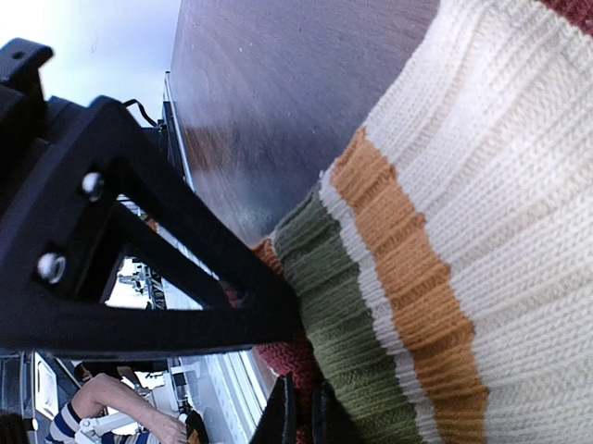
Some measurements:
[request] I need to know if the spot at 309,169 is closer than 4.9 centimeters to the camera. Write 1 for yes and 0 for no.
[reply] 0
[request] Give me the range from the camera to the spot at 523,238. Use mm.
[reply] 37 millimeters
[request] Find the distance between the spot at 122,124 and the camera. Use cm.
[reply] 6.7 centimeters
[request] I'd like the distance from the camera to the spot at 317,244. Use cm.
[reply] 8.2 centimeters
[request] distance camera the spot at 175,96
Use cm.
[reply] 34.6 centimeters
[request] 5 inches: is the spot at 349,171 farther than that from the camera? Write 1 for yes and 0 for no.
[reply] 0
